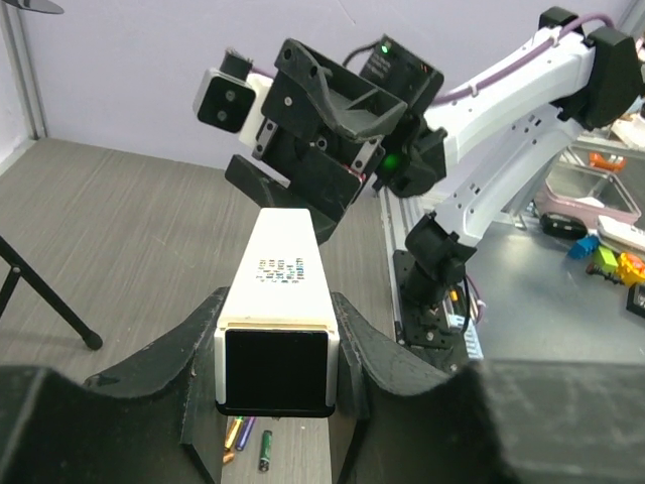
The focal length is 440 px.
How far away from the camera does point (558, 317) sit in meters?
0.76

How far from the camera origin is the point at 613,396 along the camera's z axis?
1.36 inches

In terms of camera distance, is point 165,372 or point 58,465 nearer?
point 58,465

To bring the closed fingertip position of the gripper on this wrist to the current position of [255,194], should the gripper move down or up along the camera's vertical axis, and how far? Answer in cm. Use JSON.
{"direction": "up", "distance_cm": 5.5}

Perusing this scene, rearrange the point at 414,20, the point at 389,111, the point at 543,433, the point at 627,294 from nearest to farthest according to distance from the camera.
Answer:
the point at 543,433 → the point at 389,111 → the point at 414,20 → the point at 627,294

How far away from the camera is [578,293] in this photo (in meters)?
0.82

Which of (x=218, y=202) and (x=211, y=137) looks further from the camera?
(x=211, y=137)

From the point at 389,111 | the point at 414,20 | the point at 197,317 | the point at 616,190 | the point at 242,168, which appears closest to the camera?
the point at 197,317

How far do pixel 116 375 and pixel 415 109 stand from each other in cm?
37.3

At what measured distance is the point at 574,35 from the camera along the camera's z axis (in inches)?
18.14

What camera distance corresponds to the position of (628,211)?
0.99 metres

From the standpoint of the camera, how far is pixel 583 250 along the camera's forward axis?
0.89 meters

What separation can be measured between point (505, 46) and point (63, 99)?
2.698ft

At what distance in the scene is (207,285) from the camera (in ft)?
2.13

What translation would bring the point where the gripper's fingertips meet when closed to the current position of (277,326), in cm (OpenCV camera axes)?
(0.6, 0.1, -4.8)

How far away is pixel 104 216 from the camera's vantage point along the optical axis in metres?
0.71

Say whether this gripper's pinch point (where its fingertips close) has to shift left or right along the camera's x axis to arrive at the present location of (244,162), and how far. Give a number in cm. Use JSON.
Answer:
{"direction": "left", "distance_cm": 4.5}

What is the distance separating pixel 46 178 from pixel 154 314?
38.0 cm

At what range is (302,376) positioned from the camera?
100mm

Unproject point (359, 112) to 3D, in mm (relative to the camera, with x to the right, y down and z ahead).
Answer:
(23, -85, 289)

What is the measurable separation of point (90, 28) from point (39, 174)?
0.913 feet

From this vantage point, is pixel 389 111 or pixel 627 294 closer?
pixel 389 111

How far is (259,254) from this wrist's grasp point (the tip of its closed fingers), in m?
0.02

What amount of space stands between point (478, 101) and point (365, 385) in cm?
43.7

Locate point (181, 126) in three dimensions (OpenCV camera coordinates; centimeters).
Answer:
(-28.2, -23.1, 84.8)

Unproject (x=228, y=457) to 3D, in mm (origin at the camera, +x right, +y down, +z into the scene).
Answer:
(-105, 237, 470)

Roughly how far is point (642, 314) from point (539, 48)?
57.0 cm
